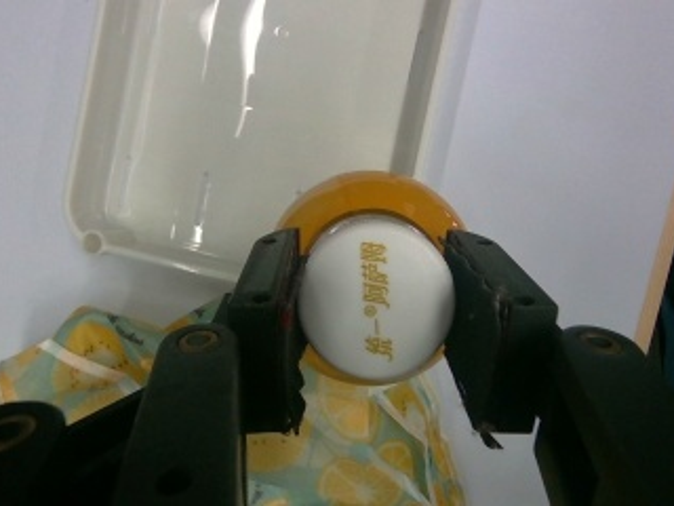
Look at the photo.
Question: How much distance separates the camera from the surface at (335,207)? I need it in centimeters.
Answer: Roughly 11.6 cm.

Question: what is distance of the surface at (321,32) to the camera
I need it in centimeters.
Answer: Around 29.3 cm.

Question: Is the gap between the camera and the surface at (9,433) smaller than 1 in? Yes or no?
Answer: No

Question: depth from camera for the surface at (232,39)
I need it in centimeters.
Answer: The camera is 29.6 cm from the surface at (232,39).

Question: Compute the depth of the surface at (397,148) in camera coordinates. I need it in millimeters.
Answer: I'd say 294 mm.

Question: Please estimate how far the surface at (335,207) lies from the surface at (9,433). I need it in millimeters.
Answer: Approximately 80 mm.

